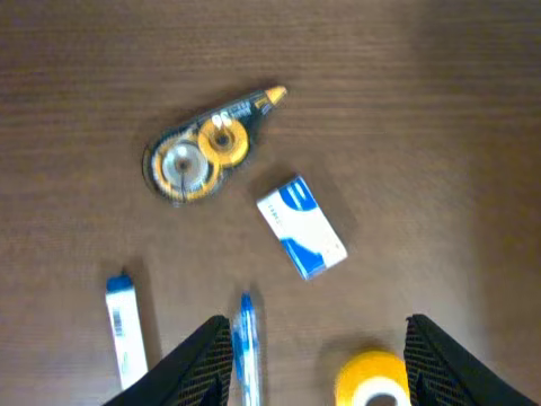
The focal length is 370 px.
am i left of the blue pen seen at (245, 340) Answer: no
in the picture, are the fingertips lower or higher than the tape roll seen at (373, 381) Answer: higher
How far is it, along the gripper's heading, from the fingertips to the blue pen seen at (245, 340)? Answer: 9.2 cm
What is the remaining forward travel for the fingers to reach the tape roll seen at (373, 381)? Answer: 7.5 cm
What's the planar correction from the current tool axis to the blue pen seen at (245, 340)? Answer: left by 4.7 cm, down by 9.9 cm
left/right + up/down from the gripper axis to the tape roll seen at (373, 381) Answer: right by 3.0 cm, down by 11.5 cm
